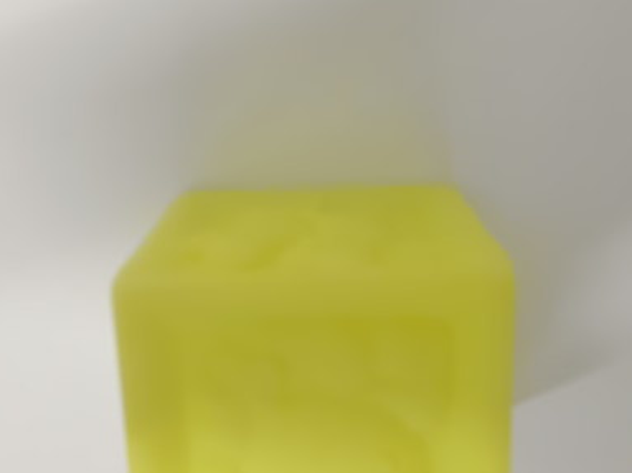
Question: what is distance of the surface at (x=601, y=33) to the camera
A. 47 cm
B. 22 cm
C. 15 cm
D. 32 cm
Answer: C.

Question: The surface at (x=25, y=94) — depth?
A. 45 cm
B. 16 cm
C. 27 cm
D. 9 cm
Answer: B.

Question: Compute the depth of the surface at (x=279, y=71) in camera coordinates.
A. 16 cm
B. 49 cm
C. 23 cm
D. 34 cm
Answer: A.

Question: Which is closer to the camera if you compare the surface at (x=269, y=460) and the surface at (x=571, y=60)?
A. the surface at (x=269, y=460)
B. the surface at (x=571, y=60)
Answer: A.

Question: Estimate the camera's range to the surface at (x=631, y=445).
A. 8 cm
B. 17 cm
Answer: B.

Question: How far away does the surface at (x=157, y=117) sit from the point where this was shot?
A. 16 cm
B. 7 cm
C. 3 cm
D. 2 cm
Answer: A.

